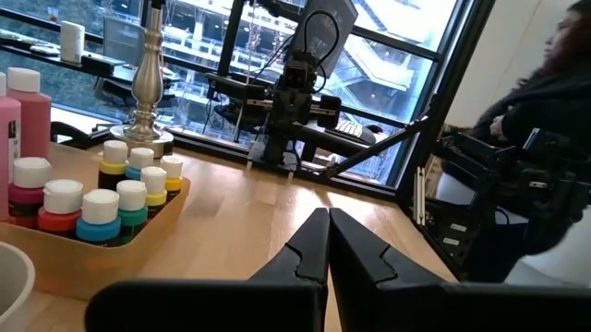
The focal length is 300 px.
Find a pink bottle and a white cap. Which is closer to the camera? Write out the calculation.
Pink bottle: at (23, 77), depth: about 33.7 cm
White cap: at (31, 166), depth: about 27.5 cm
Comparison: 27.5 < 33.7
Answer: white cap
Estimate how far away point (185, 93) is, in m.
3.349
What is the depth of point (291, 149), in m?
0.806
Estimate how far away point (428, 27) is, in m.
3.188
